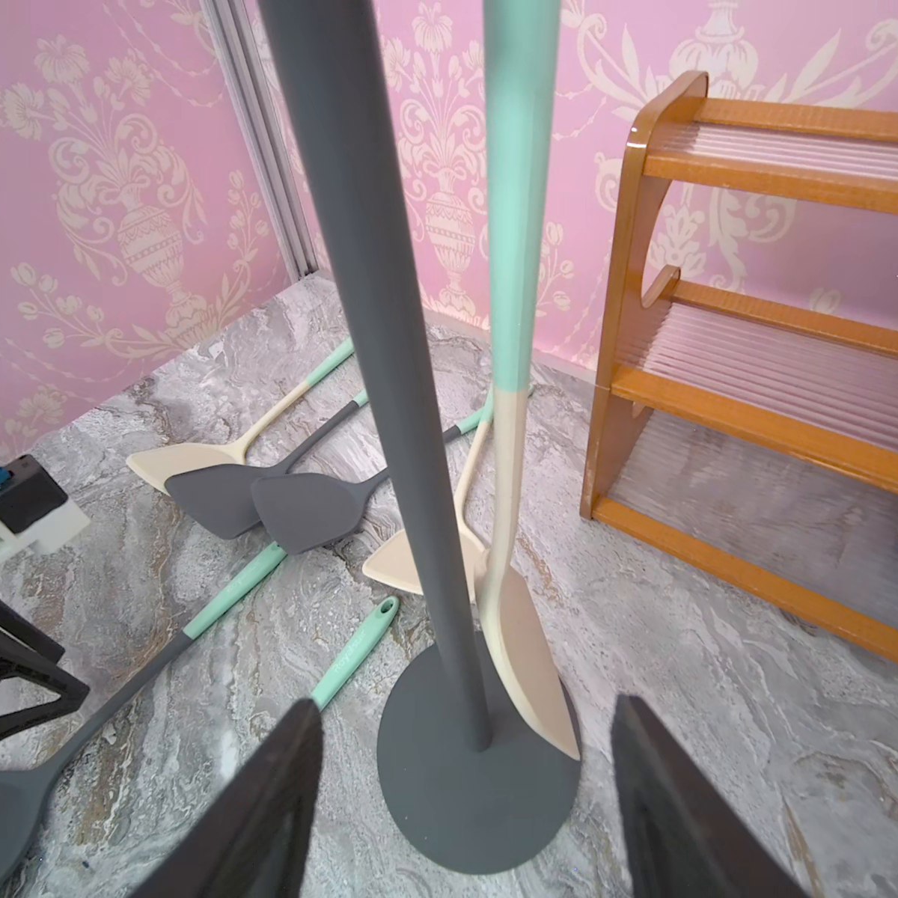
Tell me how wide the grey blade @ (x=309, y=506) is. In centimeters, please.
~9.5 centimeters.
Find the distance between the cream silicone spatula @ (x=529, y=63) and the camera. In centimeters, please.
~8.7 centimeters.
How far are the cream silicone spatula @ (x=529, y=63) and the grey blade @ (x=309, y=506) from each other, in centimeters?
~42.6 centimeters.
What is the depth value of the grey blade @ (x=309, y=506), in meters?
~0.467 meters.
